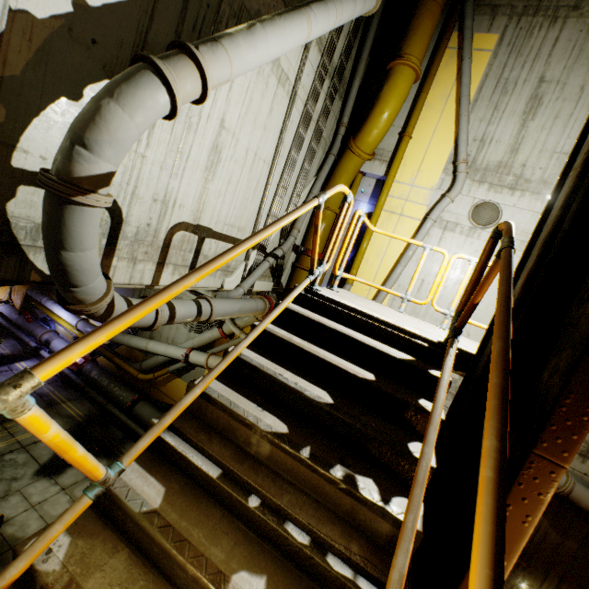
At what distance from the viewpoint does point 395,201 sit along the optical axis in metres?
9.34

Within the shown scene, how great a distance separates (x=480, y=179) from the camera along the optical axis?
845cm

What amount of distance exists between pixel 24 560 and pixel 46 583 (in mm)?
181

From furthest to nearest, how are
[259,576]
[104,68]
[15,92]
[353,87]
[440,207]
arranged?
[353,87] → [440,207] → [104,68] → [15,92] → [259,576]

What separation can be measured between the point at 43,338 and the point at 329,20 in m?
17.4

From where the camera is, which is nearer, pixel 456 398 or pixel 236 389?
pixel 236 389

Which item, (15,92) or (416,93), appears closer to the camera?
(15,92)

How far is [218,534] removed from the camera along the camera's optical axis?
73.9 inches

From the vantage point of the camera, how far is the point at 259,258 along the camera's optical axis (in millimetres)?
8367

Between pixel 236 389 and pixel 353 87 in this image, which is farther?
pixel 353 87

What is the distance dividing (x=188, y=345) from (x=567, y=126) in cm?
1359

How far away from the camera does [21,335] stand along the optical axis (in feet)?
47.6

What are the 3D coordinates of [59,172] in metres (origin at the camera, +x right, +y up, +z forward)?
(-2.28, 1.18, 2.86)

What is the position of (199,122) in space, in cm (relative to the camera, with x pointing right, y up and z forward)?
(-167, 301, 516)

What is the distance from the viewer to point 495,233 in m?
2.95

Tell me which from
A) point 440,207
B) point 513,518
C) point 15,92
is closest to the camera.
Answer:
point 513,518

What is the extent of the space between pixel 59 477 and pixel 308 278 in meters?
10.6

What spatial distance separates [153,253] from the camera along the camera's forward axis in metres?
5.36

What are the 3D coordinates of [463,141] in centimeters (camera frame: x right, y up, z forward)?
(462, 419, 805)

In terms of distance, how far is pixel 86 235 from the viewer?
320cm

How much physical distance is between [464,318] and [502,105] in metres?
8.87

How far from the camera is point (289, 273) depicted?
1073cm

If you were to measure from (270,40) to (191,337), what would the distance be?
1071 centimetres
